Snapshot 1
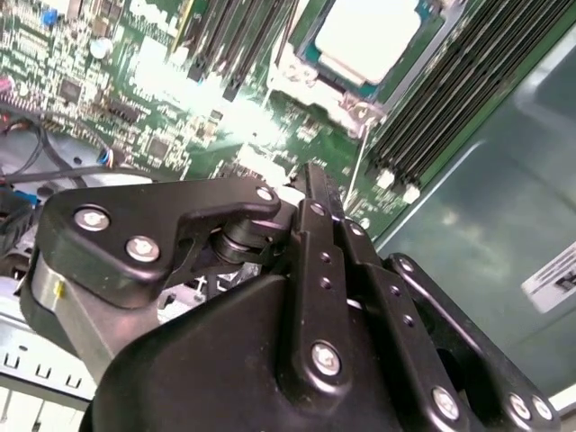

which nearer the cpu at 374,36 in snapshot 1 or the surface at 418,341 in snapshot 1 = surface at 418,341 in snapshot 1
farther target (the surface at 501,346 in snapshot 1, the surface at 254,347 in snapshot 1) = surface at 501,346 in snapshot 1
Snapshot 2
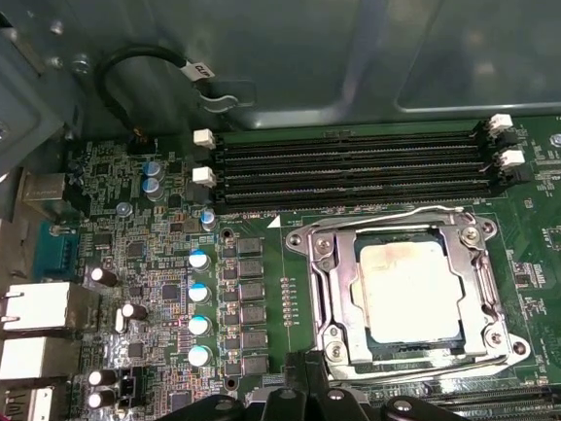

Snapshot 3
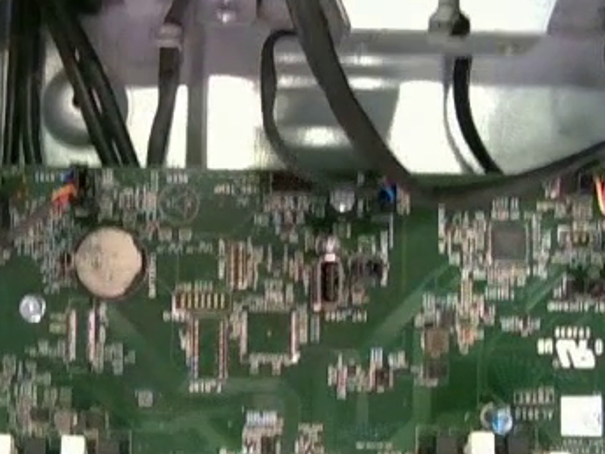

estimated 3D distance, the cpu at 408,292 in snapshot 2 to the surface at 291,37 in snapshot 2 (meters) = 0.119
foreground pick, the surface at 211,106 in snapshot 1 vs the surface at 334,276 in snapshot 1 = surface at 334,276 in snapshot 1
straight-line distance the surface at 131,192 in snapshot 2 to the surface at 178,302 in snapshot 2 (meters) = 0.061
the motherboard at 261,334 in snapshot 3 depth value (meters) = 0.212
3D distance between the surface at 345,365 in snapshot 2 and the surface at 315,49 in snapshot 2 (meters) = 0.134
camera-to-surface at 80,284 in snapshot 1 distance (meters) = 0.071
